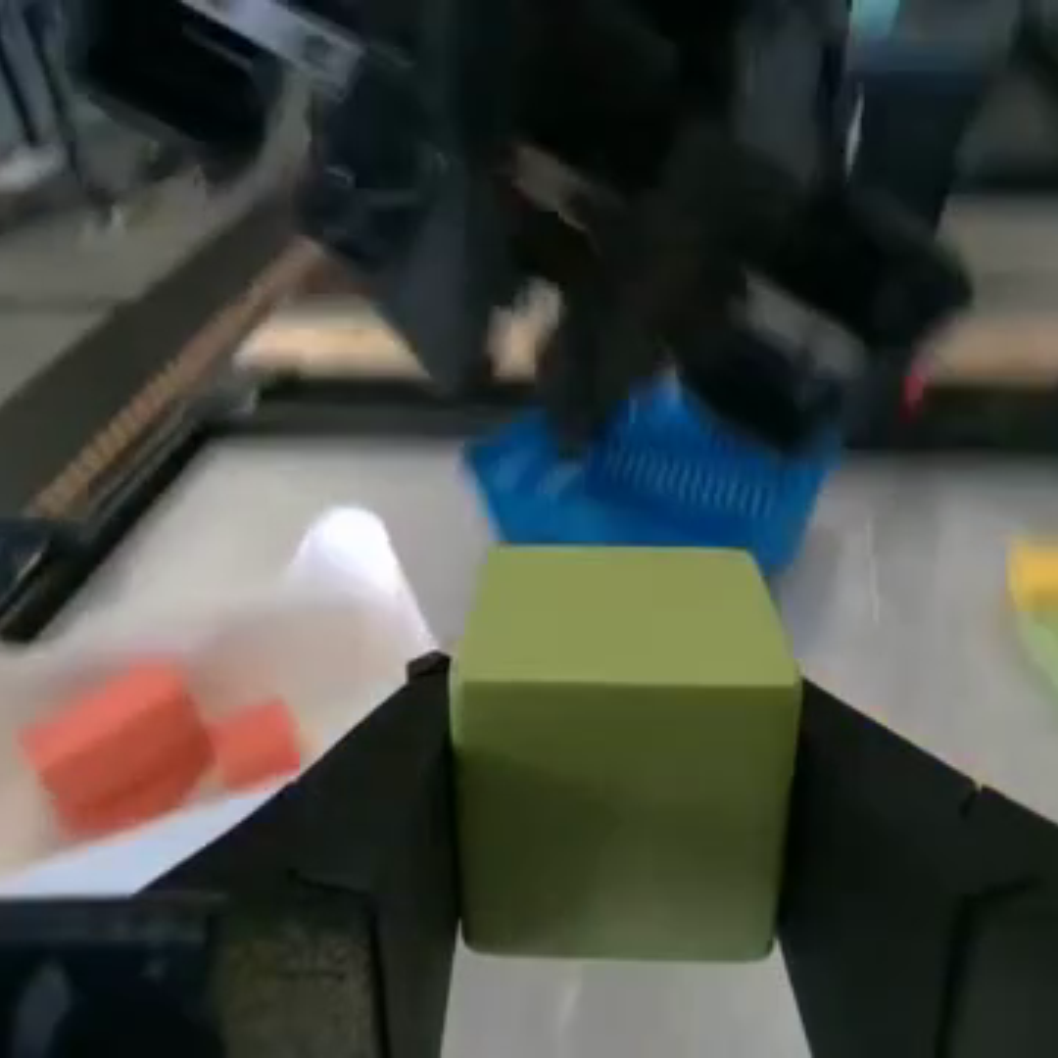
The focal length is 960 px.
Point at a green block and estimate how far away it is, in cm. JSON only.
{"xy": [627, 747], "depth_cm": 8.5}
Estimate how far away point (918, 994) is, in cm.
6.6
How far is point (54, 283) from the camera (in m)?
3.16
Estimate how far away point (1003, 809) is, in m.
0.07
